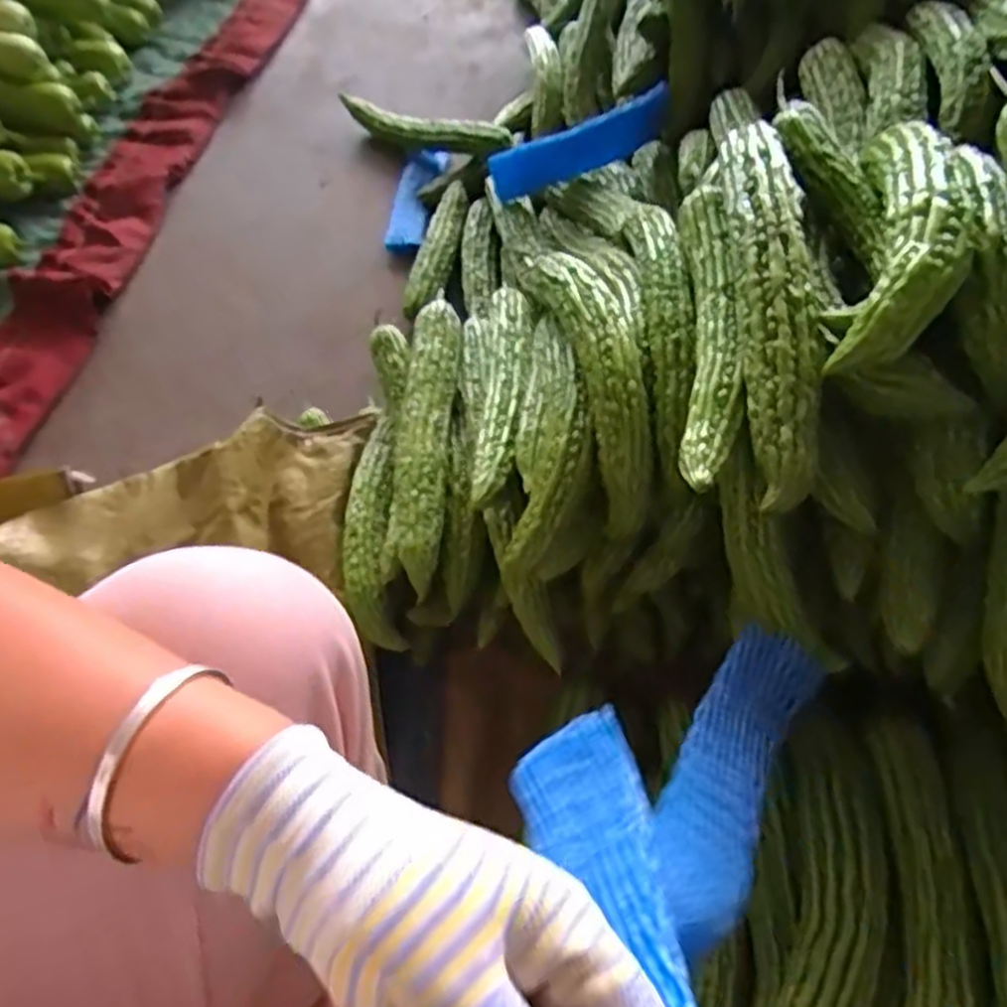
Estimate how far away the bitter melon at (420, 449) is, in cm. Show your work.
Edges: (446, 301), (418, 600)
True size ≈ 28.2 cm
Size in the image = √((446 - 418)² + (600 - 301)²) = 300 px
Focal length ≈ 790 px
Depth = focal length · true size / size in the image = 790 · 28.2 / 300 = 74.3 cm
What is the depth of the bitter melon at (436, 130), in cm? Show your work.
Edges: (350, 114), (511, 145)
True size ≈ 24.6 cm
Size in the image = √((511 - 350)² + (145 - 114)²) = 164 px
Depth = focal length · true size / size in the image = 790 · 24.6 / 164 = 118.5 cm
